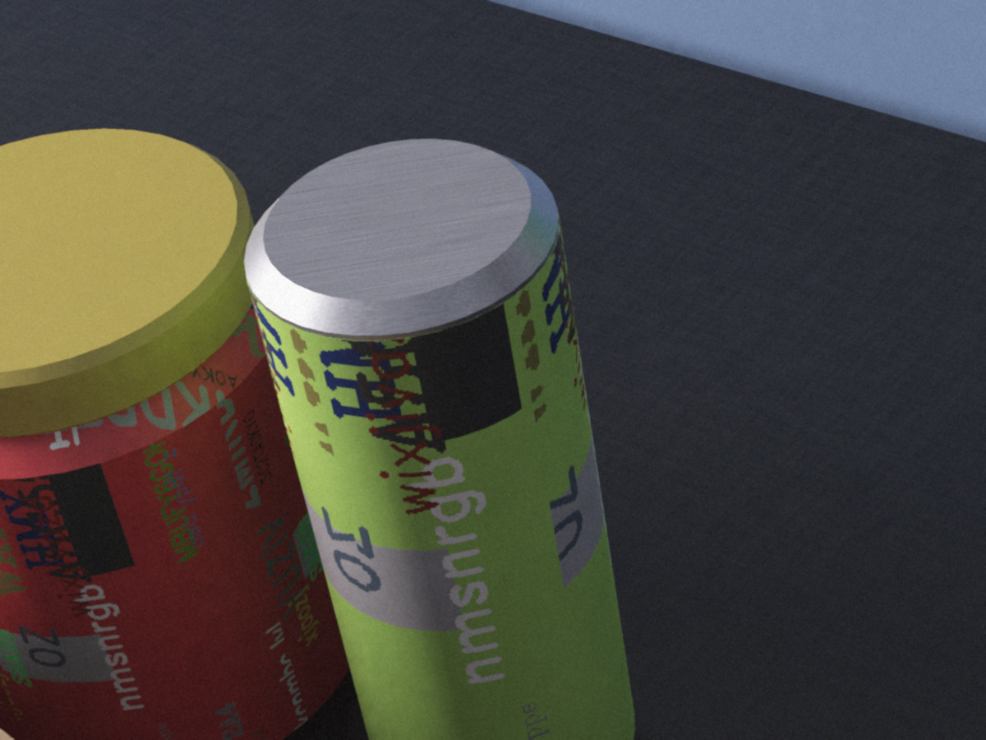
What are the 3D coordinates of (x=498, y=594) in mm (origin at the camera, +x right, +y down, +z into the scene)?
(1, 39, 387)

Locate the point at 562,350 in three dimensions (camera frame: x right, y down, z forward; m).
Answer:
(0.012, -0.003, 0.371)

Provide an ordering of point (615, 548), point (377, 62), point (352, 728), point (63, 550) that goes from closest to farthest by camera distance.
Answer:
point (63, 550)
point (352, 728)
point (615, 548)
point (377, 62)

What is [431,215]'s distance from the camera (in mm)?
365

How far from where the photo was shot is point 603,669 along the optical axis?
417mm

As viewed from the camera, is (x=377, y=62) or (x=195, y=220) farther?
(x=377, y=62)

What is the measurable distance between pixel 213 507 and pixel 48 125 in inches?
11.13

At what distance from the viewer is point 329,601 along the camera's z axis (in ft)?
1.48

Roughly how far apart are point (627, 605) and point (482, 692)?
8.2 centimetres

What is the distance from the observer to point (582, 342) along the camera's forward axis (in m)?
0.55

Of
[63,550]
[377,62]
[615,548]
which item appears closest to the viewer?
[63,550]

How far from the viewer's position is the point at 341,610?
1.333 feet

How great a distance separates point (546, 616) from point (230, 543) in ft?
0.21

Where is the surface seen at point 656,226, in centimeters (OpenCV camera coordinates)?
(4.3, -3.8, 58.1)

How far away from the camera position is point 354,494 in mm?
375

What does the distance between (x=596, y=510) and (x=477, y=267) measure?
0.220 ft

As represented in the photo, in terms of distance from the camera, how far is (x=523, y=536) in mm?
382

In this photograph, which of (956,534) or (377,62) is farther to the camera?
(377,62)

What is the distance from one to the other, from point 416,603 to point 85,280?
8.5cm

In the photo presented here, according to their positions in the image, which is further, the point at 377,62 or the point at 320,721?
the point at 377,62

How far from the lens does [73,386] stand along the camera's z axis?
1.271ft

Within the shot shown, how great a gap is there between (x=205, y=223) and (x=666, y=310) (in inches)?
6.77

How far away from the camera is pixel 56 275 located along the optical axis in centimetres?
40.6
